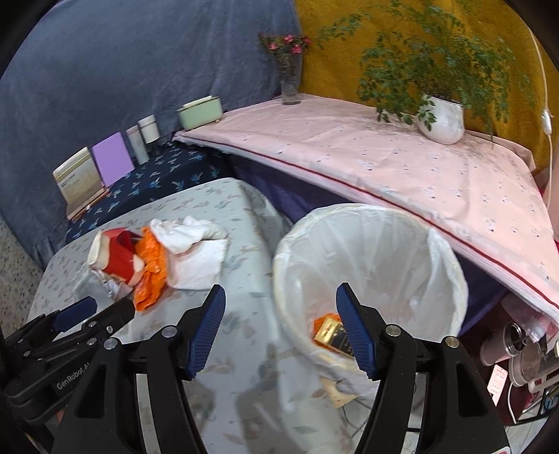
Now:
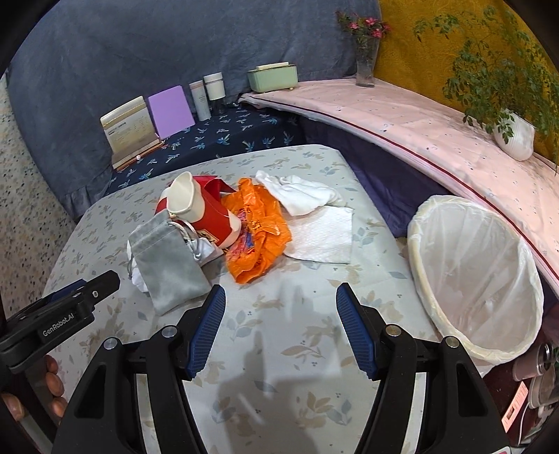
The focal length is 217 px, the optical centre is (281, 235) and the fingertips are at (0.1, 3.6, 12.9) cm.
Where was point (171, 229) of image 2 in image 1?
[91, 276]
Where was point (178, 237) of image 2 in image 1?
[97, 281]
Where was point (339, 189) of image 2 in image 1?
[224, 222]
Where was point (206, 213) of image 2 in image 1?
[111, 261]
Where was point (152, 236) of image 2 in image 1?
[82, 282]
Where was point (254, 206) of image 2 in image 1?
[152, 249]
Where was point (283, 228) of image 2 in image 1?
[163, 266]
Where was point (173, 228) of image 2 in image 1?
[93, 275]
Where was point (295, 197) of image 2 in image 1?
[174, 239]
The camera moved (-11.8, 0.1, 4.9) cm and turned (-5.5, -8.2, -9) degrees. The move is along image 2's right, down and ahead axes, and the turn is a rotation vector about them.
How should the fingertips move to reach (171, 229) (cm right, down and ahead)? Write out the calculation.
Match in image 1: (91, 276)
Lens distortion: too large to triangulate
Estimated depth ≈ 19.1 cm
Right of the camera ≈ -10.6 cm
Down from the camera ≈ -0.5 cm
Offset = (right, down, depth) - fingertips = (-10.6, -0.5, 19.1) - (0.1, 3.6, 12.9) = (-10.7, -4.1, 6.2) cm
Between the fingers? no
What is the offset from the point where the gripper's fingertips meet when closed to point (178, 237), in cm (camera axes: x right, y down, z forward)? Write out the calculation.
Match in image 1: (97, 281)
Lens distortion: too large to triangulate
Estimated depth ≈ 19.3 cm
Right of the camera ≈ -9.9 cm
Down from the camera ≈ 0.3 cm
Offset = (right, down, depth) - fingertips = (-9.9, 0.3, 19.3) - (0.1, 3.6, 12.9) = (-10.0, -3.3, 6.4) cm
Between the fingers? no
